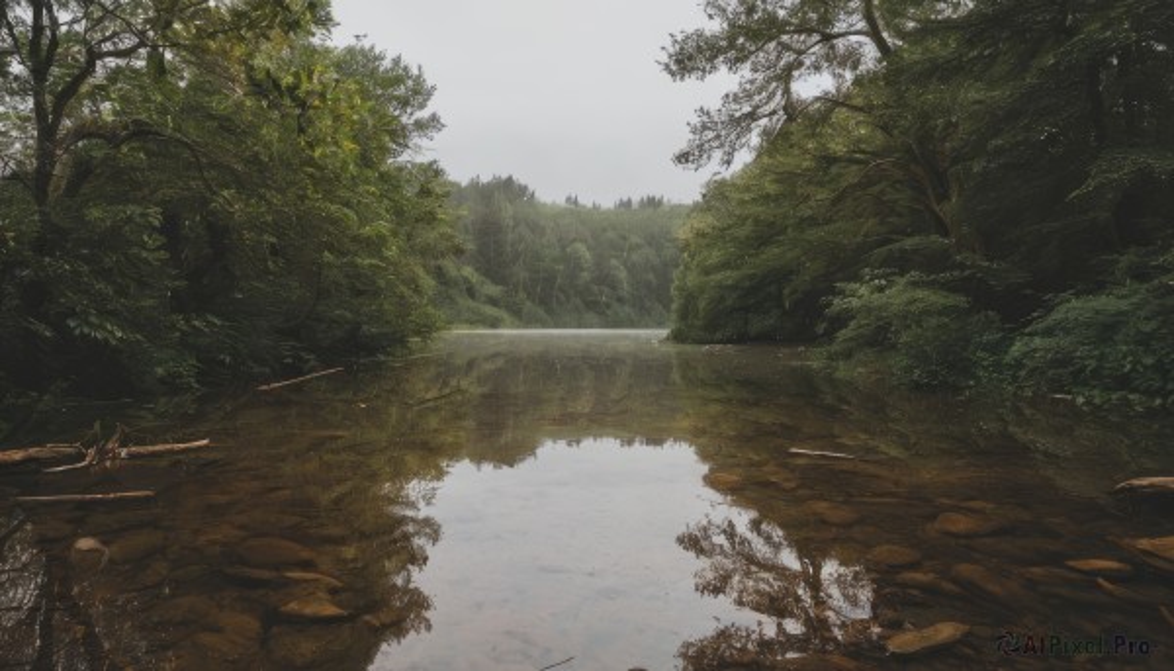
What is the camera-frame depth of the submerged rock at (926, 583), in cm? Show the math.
Edge pixels: (895, 579), (965, 593)
True span parallel to the image plane: about 35.9 cm
Apparent span = sqrt((965 - 895)^2 + (593 - 579)^2) = 71 px
Focal length: about 640 px
Depth = focal length * true span / apparent span = 640 * 35.9 / 71 = 323.6 cm
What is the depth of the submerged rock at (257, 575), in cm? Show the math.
Edge pixels: (221, 572), (285, 580)
True span parallel to the image plane: about 33.5 cm
Apparent span = sqrt((285 - 221)^2 + (580 - 572)^2) = 64 px
Depth = focal length * true span / apparent span = 640 * 33.5 / 64 = 335.0 cm
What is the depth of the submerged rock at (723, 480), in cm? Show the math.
Edge pixels: (704, 480), (742, 482)
True span parallel to the image plane: about 33.0 cm
Apparent span = sqrt((742 - 704)^2 + (482 - 480)^2) = 38 px
Depth = focal length * true span / apparent span = 640 * 33.0 / 38 = 555.8 cm
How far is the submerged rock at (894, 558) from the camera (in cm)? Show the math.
Edge pixels: (867, 556), (921, 556)
True span parallel to the image plane: about 29.5 cm
Apparent span = 921 - 867 = 54 px
Depth = focal length * true span / apparent span = 640 * 29.5 / 54 = 349.6 cm
